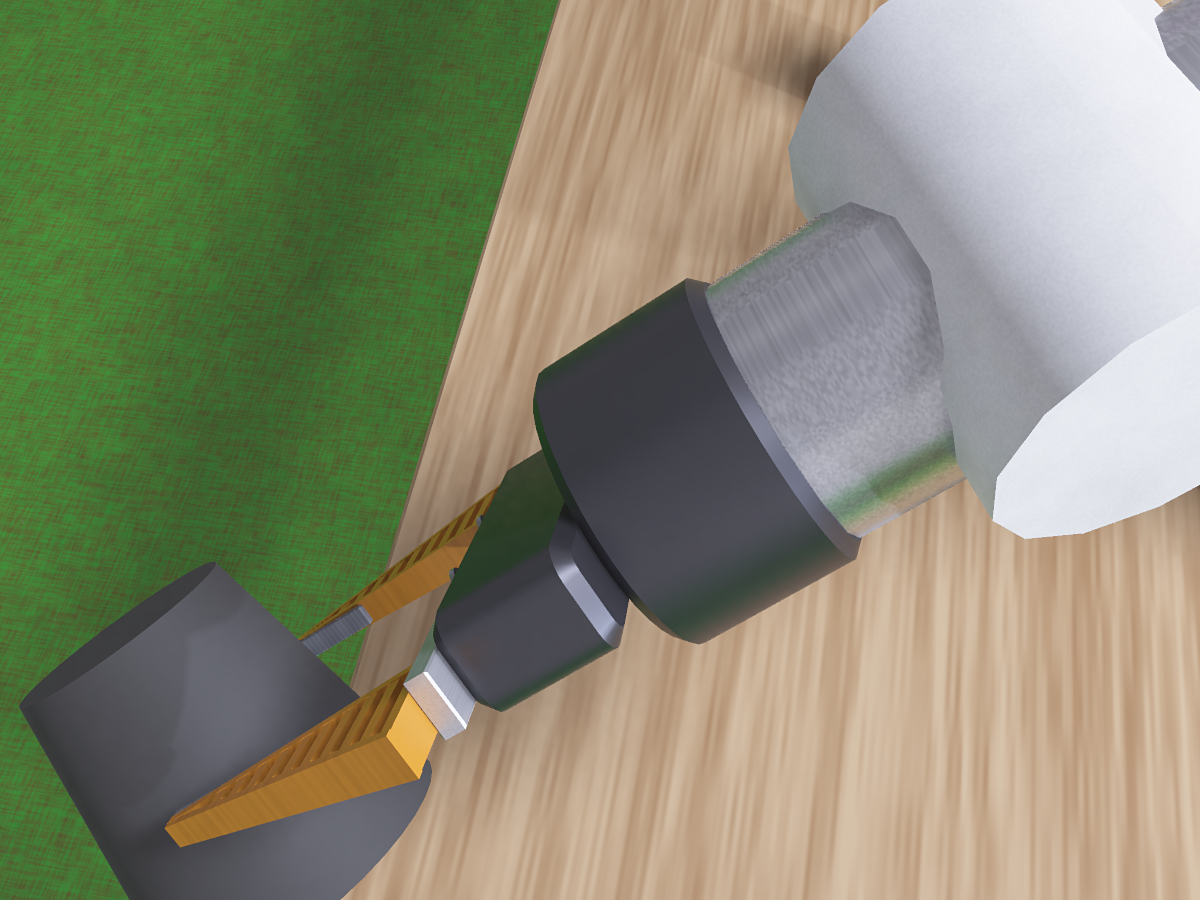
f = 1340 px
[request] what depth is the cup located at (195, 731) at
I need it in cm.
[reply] approx. 31.3 centimetres
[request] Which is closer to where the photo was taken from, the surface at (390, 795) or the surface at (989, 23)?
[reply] the surface at (989, 23)
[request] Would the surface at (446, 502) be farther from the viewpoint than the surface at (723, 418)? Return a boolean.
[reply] true
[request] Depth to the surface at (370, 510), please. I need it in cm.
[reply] approx. 163.3 centimetres
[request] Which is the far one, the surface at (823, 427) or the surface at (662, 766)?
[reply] the surface at (662, 766)
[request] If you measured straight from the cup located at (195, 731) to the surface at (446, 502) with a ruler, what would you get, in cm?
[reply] approx. 24.4 centimetres
